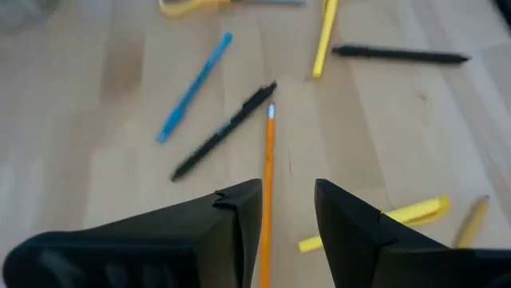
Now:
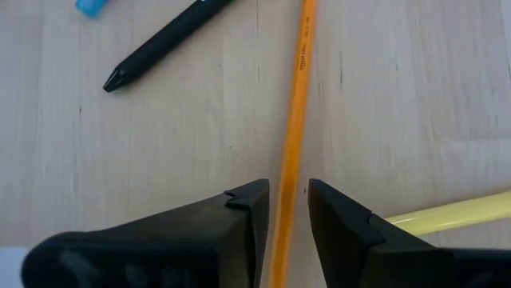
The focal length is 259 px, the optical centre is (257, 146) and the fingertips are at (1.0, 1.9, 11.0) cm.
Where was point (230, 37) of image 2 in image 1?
[231, 150]
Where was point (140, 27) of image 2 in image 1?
[185, 147]
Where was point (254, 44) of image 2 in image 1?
[244, 153]
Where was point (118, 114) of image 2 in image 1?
[176, 191]
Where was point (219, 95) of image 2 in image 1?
[227, 180]
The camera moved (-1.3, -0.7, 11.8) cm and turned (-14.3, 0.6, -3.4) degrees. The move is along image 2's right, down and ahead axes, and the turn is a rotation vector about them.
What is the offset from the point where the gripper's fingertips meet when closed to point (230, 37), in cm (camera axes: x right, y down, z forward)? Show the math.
In image 1: (231, 150)
Lens distortion: small
Corrected for the turn = (231, 150) rotated by (14.3, -0.6, 3.4) degrees = (229, 83)
Disparity in y = 83 - 37 = 46 px
Pixels from centre = 83 - 146 = -63 px
Depth = (focal length * move down - pixels from centre * move ahead) / disparity = (259 * (-0.7) - (-63) * 11.8) / 46 = (-181.3 - (-743.4)) / 46 = 562.1 / 46 = 12.2 cm
Right of the camera = (x - centre x) * depth / focal length = (230 - 257) * 12.2 / 259 = -1.3 cm
Down from the camera = (y - centre y) * depth / focal length = (37 - 146) * 12.2 / 259 = -5.1 cm
Offset = (right, down, depth) - fingertips = (-1.3, -5.1, 12.2) - (1.0, 1.9, 11.0) = (-2.3, -7.0, 1.2) cm
Would the fingertips close on that exact spot? no
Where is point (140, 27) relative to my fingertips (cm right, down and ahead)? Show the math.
In image 1: (185, 147)
Lens distortion: small
Corrected for the turn = (185, 147) rotated by (14.3, -0.6, 3.4) degrees = (182, 76)
Disparity in y = 76 - 27 = 49 px
Pixels from centre = 76 - 146 = -70 px
Depth = (focal length * move down - pixels from centre * move ahead) / disparity = (259 * (-0.7) - (-70) * 11.8) / 49 = (-181.3 - (-826)) / 49 = 644.7 / 49 = 13.2 cm
Right of the camera = (x - centre x) * depth / focal length = (140 - 257) * 13.2 / 259 = -6.0 cm
Down from the camera = (y - centre y) * depth / focal length = (27 - 146) * 13.2 / 259 = -6.1 cm
Offset = (right, down, depth) - fingertips = (-6.0, -6.1, 13.2) - (1.0, 1.9, 11.0) = (-7.0, -8.0, 2.2) cm
Would the fingertips close on that exact spot? no
